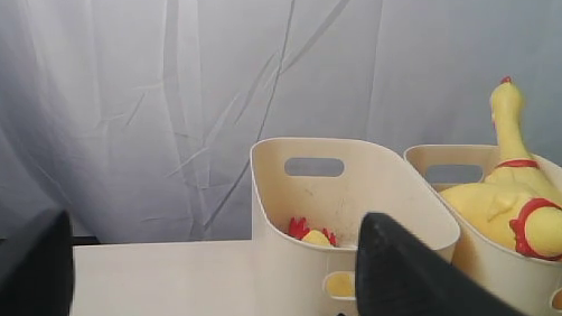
The long yellow rubber chicken near <515, 207> is at a depth of 47 centimetres.
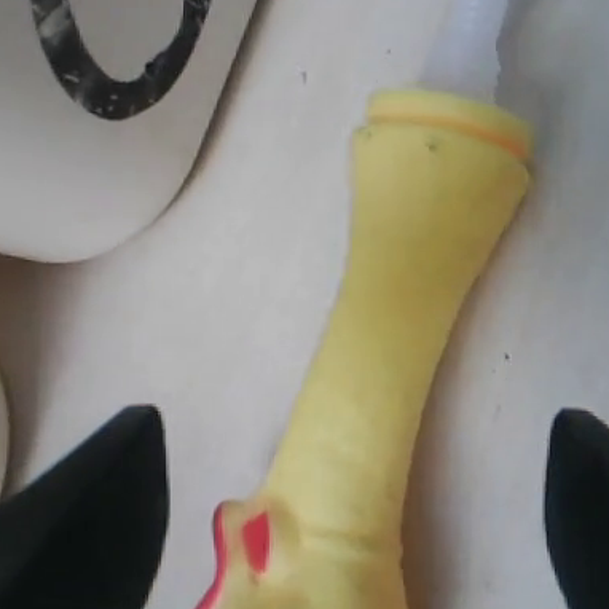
The long yellow rubber chicken near <308, 592> is at a depth of 15 centimetres.
